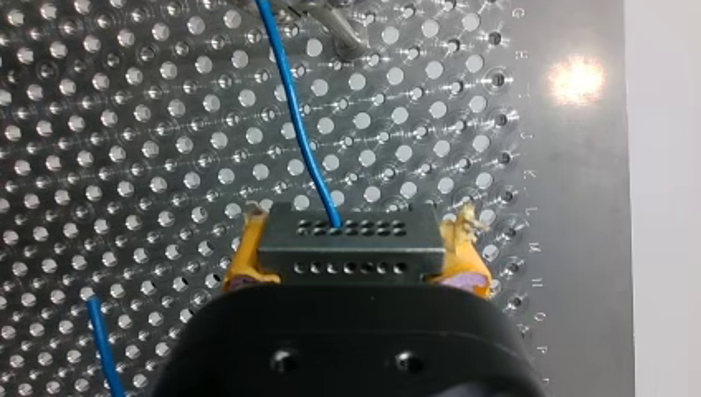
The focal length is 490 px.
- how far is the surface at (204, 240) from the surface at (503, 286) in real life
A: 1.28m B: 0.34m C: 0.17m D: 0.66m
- C
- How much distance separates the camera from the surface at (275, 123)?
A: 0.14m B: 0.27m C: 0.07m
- B
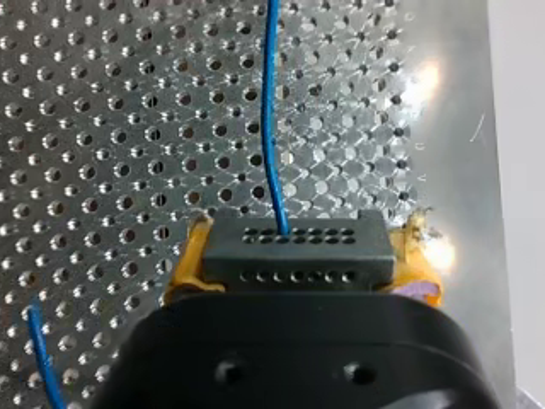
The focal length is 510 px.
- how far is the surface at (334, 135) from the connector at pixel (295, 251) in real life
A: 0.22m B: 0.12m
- A
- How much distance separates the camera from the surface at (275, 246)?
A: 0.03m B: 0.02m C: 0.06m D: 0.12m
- D
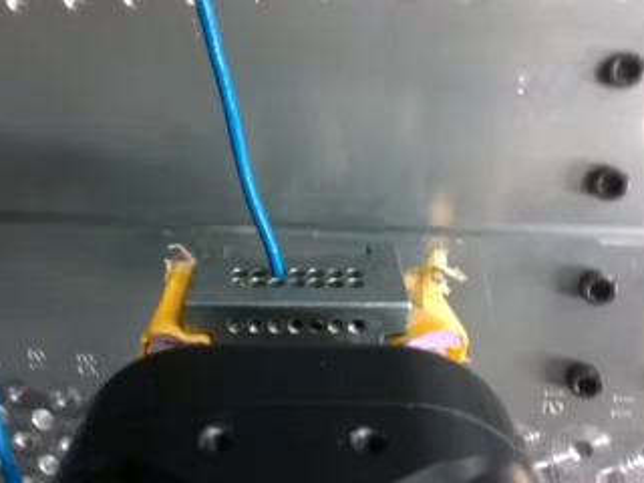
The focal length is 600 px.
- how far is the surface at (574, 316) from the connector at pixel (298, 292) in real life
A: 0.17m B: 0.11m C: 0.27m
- B
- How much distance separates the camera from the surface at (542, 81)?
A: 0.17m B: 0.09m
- A
